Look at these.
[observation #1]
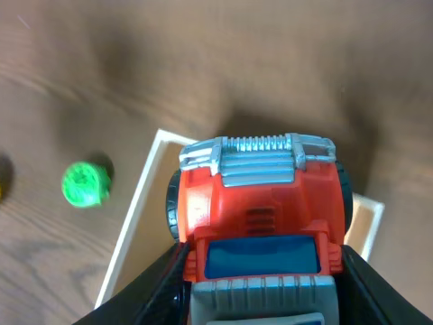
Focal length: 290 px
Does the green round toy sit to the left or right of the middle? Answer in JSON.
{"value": "left"}

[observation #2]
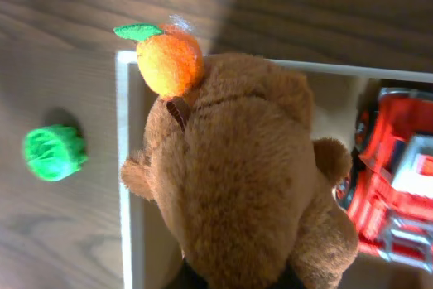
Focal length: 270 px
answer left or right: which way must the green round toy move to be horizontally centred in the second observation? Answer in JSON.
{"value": "right"}

